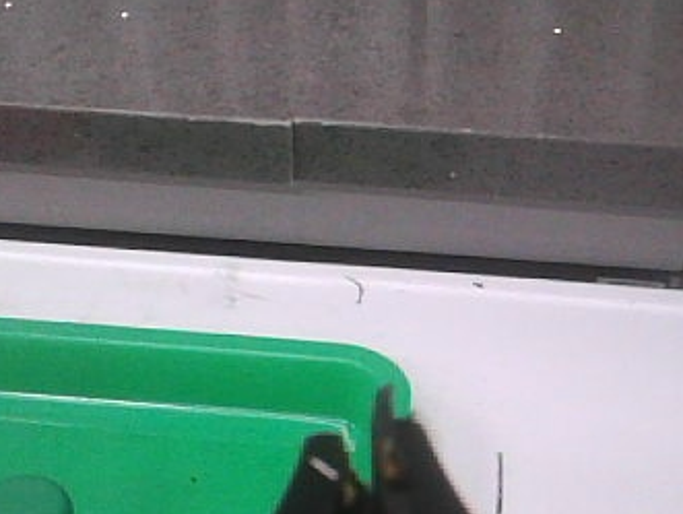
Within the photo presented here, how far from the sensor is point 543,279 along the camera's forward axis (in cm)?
58.5

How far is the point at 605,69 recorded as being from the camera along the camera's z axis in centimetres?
61.5

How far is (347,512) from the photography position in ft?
0.306

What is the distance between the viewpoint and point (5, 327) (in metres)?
0.492

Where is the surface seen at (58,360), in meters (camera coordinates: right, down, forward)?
(-0.135, 0.049, 0.488)

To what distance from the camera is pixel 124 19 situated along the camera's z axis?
2.216 feet

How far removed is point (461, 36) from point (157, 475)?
35.5cm

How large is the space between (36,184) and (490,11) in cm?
32.5

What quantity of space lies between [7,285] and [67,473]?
0.165 meters

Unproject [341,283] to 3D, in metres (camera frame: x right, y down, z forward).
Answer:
(0.000, 0.015, 0.582)

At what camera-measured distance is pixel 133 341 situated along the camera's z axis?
18.99 inches

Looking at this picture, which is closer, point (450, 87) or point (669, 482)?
point (669, 482)

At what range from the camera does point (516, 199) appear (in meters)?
0.562

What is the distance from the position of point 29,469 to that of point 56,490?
12.3cm

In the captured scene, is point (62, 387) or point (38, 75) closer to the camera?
point (62, 387)

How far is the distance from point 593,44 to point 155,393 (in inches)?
14.12

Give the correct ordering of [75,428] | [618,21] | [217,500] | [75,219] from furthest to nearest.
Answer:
[618,21] > [75,219] > [75,428] > [217,500]

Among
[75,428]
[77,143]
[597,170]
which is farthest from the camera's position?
[77,143]

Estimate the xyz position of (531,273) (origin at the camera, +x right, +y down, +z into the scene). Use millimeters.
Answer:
(111, 10, 596)

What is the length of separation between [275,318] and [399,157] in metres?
0.111

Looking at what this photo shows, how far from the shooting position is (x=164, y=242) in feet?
2.027

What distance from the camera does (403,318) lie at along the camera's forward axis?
21.78 inches

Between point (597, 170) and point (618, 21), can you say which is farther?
point (618, 21)
